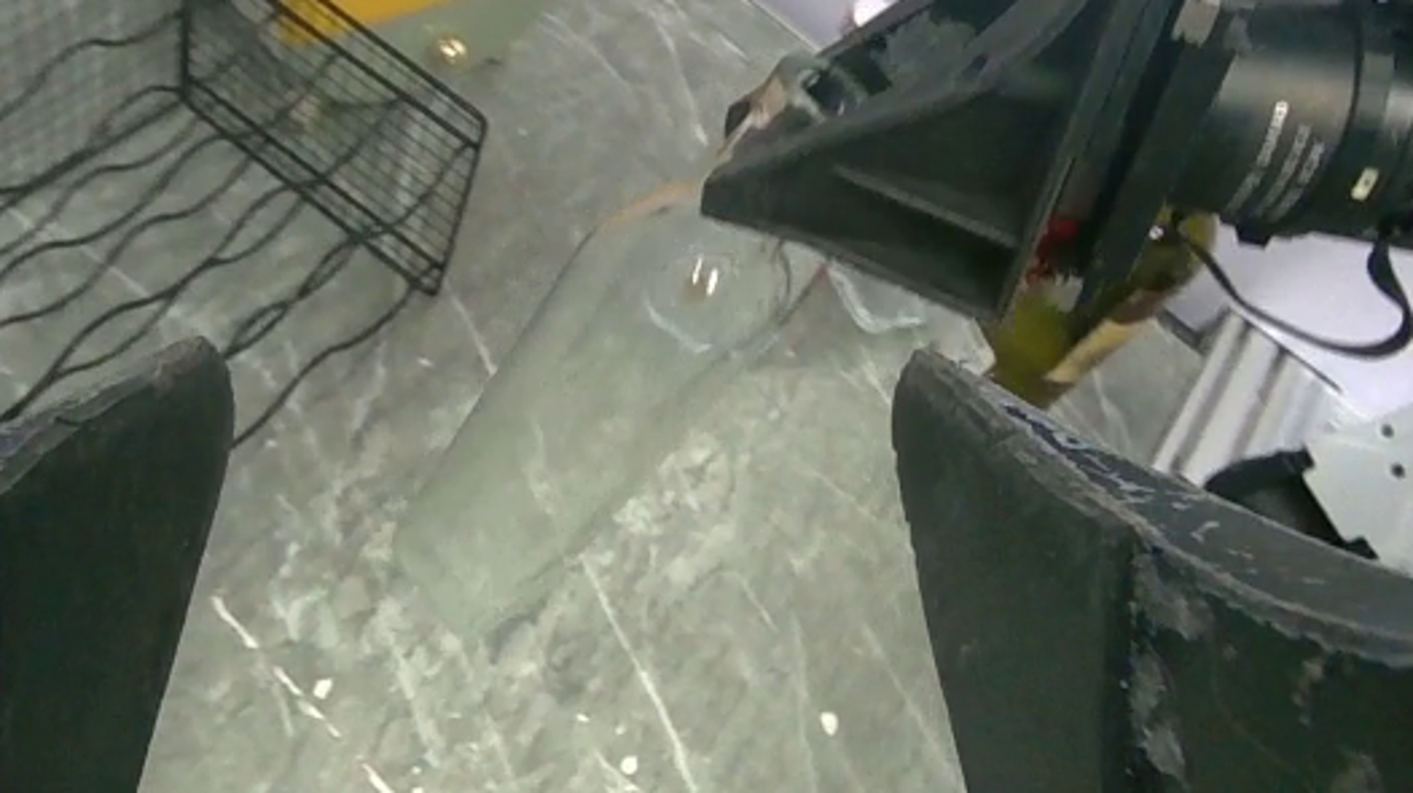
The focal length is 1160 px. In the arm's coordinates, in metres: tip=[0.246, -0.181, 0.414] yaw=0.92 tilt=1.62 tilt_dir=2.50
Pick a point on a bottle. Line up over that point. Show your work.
Bottle: at (597, 393)
Where the gripper would land: below the image
Offset right in the image ≈ 0.058 m
Offset up in the image ≈ 0.116 m
Image right, in the arm's axes = (cos(yaw), sin(yaw)) = (cos(0.92), sin(0.92)) = (0.606, 0.796)
Image up, in the arm's axes = (-sin(yaw), cos(yaw)) = (-0.796, 0.606)
Move = offset right × image right + offset up × image up = 0.058 × (0.606, 0.796) + 0.116 × (-0.796, 0.606) = (-0.057, 0.116) m
Goal = tip + move = (0.246, -0.181) + (-0.057, 0.116) = (0.189, -0.065) m
Length of the move = √((-0.057)² + 0.116²) = 0.129 m
Lined up before moving (within 0.02 m)? 0.129 ≥ 0.02, so no
